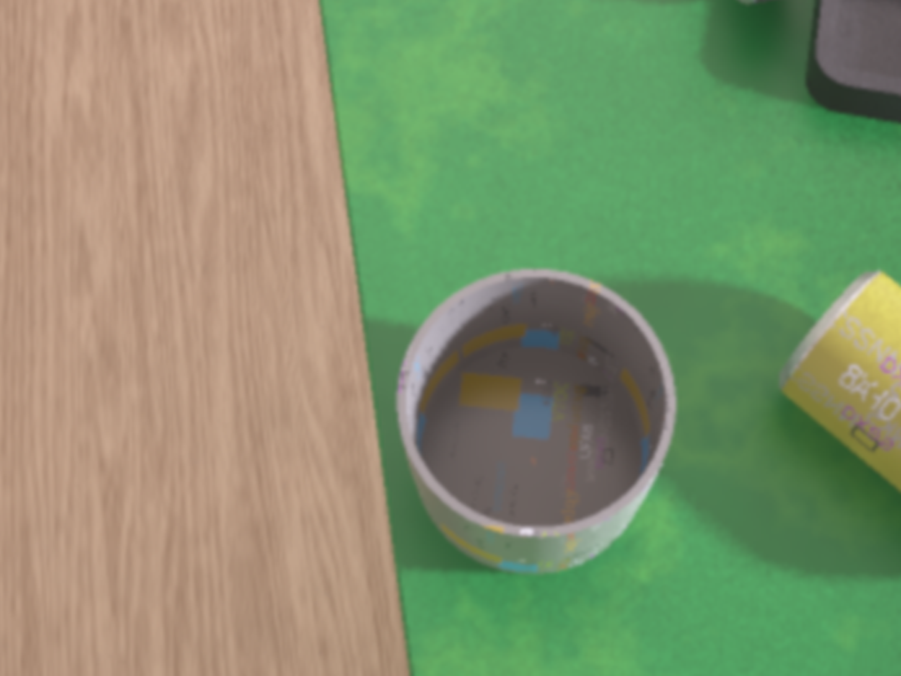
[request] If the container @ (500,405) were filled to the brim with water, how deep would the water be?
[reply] 8 cm
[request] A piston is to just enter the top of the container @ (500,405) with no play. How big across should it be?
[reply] 10 cm
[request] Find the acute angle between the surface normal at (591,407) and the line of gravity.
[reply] 0 deg
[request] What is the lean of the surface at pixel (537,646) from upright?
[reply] 90 deg
